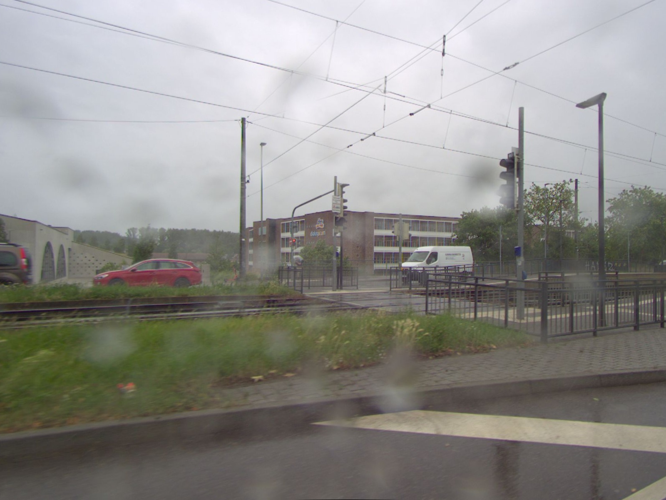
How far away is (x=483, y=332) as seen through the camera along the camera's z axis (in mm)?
6127

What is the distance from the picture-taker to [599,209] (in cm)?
813

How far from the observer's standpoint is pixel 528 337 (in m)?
6.32

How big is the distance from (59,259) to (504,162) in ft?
47.7

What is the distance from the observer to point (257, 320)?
6078 mm

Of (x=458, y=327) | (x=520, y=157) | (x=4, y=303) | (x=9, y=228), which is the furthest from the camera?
(x=9, y=228)

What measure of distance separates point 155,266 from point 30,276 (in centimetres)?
530

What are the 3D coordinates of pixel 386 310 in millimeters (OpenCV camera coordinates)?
(1067, 1161, 8114)

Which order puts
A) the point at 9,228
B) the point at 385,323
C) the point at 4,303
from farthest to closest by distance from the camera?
the point at 9,228, the point at 4,303, the point at 385,323

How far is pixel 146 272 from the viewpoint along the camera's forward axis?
1870 cm

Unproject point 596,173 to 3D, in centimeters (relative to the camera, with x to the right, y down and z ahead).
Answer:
(533, -149, 810)

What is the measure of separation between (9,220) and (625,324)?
307ft

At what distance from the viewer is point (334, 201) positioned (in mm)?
16642

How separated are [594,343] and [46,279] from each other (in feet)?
46.3

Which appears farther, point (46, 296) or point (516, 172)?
point (46, 296)

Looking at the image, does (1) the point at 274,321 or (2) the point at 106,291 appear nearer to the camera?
(1) the point at 274,321

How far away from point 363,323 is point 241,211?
2631 cm

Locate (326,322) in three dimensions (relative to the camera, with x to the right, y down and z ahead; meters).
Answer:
(-0.10, 1.08, 6.42)

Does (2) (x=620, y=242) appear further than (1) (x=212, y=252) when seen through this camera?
Yes

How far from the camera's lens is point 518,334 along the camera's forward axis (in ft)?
20.5

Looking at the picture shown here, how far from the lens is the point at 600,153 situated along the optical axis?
813cm

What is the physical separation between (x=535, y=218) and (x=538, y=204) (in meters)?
1.97

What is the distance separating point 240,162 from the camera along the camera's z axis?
31563 mm
